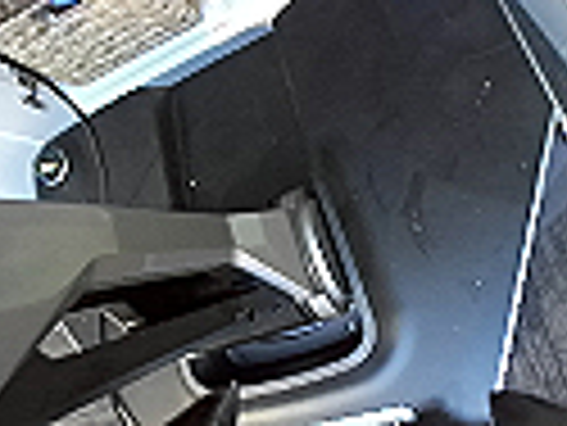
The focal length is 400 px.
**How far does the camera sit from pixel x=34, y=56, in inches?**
~27.5 inches

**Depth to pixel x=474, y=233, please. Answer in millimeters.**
~364 millimeters

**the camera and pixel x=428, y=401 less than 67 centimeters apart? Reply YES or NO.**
YES

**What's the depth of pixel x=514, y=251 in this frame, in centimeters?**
~34.8 centimeters

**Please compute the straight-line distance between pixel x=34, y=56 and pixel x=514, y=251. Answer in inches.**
~31.1 inches

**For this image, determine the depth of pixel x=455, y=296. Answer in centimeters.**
~36.1 centimeters

